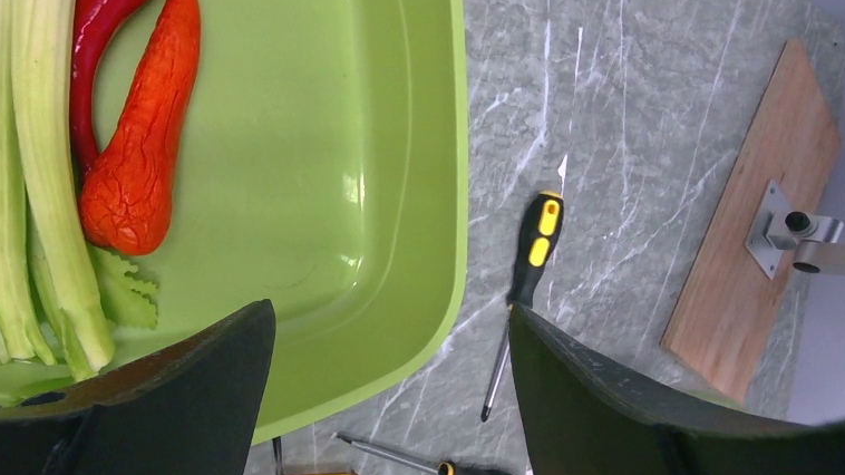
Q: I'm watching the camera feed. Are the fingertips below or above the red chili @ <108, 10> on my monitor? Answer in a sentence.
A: In the photo, the fingertips are below the red chili @ <108, 10>.
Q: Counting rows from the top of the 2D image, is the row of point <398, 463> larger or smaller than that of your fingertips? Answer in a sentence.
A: The row number is larger for point <398, 463>.
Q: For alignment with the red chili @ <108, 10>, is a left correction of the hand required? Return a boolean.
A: true
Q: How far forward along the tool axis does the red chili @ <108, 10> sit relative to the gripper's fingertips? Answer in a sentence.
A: The remaining forward travel before the fingers are even with the red chili @ <108, 10> is 14.4 cm.
